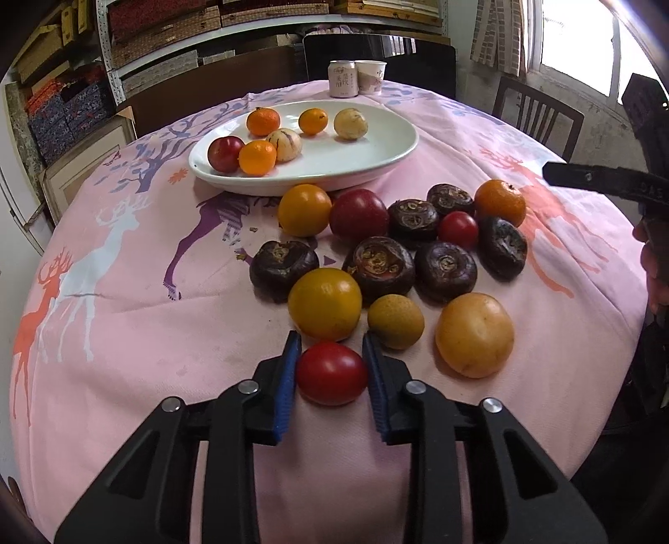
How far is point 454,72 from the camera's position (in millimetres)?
1090

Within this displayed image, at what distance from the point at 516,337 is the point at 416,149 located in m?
0.251

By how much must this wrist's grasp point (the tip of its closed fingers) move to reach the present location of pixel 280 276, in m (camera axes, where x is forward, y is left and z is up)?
(0.008, 0.027, 0.034)

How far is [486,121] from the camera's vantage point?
353mm

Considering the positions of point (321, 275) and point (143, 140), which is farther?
point (143, 140)

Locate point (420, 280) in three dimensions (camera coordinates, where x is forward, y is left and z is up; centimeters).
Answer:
(14.2, -5.2, -0.3)

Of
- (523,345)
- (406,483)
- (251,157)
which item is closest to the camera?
(406,483)

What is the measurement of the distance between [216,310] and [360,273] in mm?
91

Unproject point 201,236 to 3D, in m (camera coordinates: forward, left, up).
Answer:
(0.195, 0.108, 0.033)

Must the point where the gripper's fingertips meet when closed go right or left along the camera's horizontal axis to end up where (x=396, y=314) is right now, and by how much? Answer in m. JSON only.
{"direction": "right", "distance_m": 0.031}

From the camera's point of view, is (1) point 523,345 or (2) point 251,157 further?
(2) point 251,157

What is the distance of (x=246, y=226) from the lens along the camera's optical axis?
199 millimetres

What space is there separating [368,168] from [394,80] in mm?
1353

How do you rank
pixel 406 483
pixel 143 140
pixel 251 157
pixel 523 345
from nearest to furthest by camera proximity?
pixel 406 483
pixel 523 345
pixel 251 157
pixel 143 140

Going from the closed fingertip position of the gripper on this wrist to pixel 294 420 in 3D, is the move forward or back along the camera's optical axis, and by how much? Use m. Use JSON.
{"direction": "back", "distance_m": 0.025}

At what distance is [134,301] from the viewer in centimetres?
15.2

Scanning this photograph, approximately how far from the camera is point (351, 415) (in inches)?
4.16

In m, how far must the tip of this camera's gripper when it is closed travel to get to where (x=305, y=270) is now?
0.042

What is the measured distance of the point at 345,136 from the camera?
10.82 inches

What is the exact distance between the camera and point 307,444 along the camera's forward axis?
0.097 metres

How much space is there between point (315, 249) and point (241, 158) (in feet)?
0.399

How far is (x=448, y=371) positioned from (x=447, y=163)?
0.237 metres

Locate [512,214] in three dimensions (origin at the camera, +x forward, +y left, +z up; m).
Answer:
(0.158, -0.140, 0.047)

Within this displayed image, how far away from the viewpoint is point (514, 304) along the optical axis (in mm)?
134

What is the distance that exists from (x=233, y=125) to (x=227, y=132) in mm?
16

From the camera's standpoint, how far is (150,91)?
0.724 metres

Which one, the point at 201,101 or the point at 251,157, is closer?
the point at 251,157
